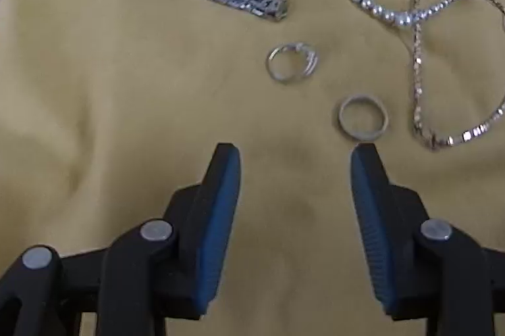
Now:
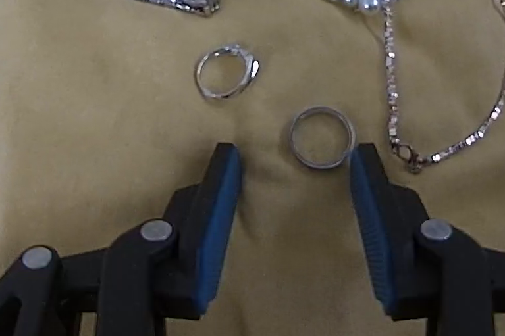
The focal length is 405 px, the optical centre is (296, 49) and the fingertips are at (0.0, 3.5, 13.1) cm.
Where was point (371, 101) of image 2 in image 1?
[402, 94]
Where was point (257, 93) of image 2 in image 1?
[315, 80]
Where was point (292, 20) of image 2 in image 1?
[343, 28]
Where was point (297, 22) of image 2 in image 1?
[348, 29]
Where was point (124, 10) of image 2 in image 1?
[208, 10]
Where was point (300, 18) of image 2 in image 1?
[350, 27]
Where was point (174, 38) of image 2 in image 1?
[250, 34]
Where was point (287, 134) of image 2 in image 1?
[336, 113]
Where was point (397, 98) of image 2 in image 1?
[421, 94]
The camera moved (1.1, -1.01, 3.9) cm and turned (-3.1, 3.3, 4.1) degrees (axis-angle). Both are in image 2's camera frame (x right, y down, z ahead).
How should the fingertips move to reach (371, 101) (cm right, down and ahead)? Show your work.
Match in image 1: (402, 94)
Lens distortion: small
With the camera's turn undone = (402, 94) rotated by (3.1, -3.3, -4.1) degrees = (379, 65)
Shift in y = 65 - 101 = -36 px
Pixels from centre = 65 - 49 = 16 px
Depth = (focal length * move down - pixels from centre * move ahead) / shift = (405 * (-1.01) - 16 * 3.9) / (-36) = (-409.05 - 62.4) / (-36) = -471.45 / (-36) = 13.1 cm
Right of the camera = (x - centre x) * depth / focal length = (371 - 296) * 13.1 / 405 = 2.4 cm
Down from the camera = (y - centre y) * depth / focal length = (101 - 49) * 13.1 / 405 = 1.7 cm
From the fingertips = (right, down, depth) - fingertips = (2.4, 1.7, 13.1) - (0.0, 3.5, 13.1) = (2.4, -1.8, 0.0) cm
Is that point where the fingertips would close? maybe
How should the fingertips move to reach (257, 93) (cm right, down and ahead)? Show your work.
Match in image 1: (315, 80)
Lens distortion: small
With the camera's turn undone = (315, 80) rotated by (3.1, -3.3, -4.1) degrees = (293, 57)
Shift in x = 293 - 257 = 36 px
Pixels from centre = 293 - 296 = -3 px
Depth = (focal length * move right - pixels from centre * move ahead) / shift = (405 * 1.1 - (-3) * 3.9) / 36 = (445.5 - (-11.7)) / 36 = 457.2 / 36 = 12.7 cm
Right of the camera = (x - centre x) * depth / focal length = (257 - 296) * 12.7 / 405 = -1.2 cm
Down from the camera = (y - centre y) * depth / focal length = (93 - 49) * 12.7 / 405 = 1.4 cm
From the fingertips = (right, down, depth) - fingertips = (-1.2, 1.4, 12.7) - (0.0, 3.5, 13.1) = (-1.2, -2.1, -0.4) cm
Is that point where the fingertips would close? no
